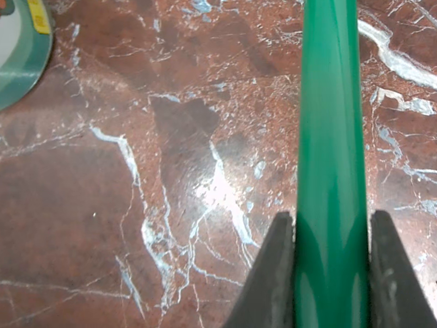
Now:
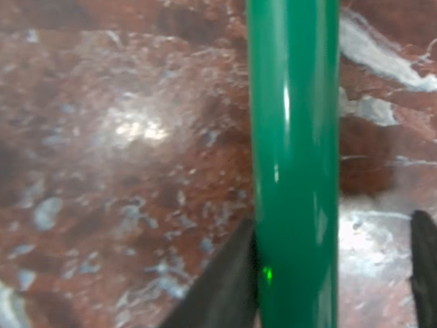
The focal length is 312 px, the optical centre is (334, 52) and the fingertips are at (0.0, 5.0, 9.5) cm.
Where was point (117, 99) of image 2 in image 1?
[289, 108]
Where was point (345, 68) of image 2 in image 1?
[399, 83]
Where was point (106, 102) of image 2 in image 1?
[284, 110]
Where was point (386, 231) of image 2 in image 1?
out of view
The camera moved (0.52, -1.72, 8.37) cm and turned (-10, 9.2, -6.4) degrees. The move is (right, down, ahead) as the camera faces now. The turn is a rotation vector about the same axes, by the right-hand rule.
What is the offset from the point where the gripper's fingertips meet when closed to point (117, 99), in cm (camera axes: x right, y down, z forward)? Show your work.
In image 1: (289, 108)
Lens distortion: small
Without the rotation = (289, 108) rotated by (10, -9.2, 6.4) degrees = (234, 46)
Disparity in x = 234 - 117 = 117 px
Pixels from centre = 234 - 334 = -100 px
Depth = (focal length * move right - pixels from centre * move ahead) / disparity = (312 * 0.52 - (-100) * 8.37) / 117 = (162.24 - (-837)) / 117 = 999.24 / 117 = 8.5 cm
Right of the camera = (x - centre x) * depth / focal length = (117 - 334) * 8.5 / 312 = -5.9 cm
Down from the camera = (y - centre y) * depth / focal length = (99 - 52) * 8.5 / 312 = 1.3 cm
From the fingertips = (right, down, depth) - fingertips = (-5.9, 1.3, 8.5) - (0.0, 5.0, 9.5) = (-5.9, -3.7, -1.0) cm
Would the fingertips close on that exact spot? no
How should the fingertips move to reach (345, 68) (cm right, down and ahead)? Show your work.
In image 1: (399, 83)
Lens distortion: small, but non-square pixels can throw off triangulation
Depth: about 9.7 cm
Right of the camera = (x - centre x) * depth / focal length = (345 - 334) * 9.7 / 312 = 0.3 cm
Down from the camera = (y - centre y) * depth / focal length = (68 - 52) * 9.7 / 312 = 0.5 cm
From the fingertips = (right, down, depth) - fingertips = (0.3, 0.5, 9.7) - (0.0, 5.0, 9.5) = (0.3, -4.5, 0.2) cm
Would the fingertips close on that exact spot? no
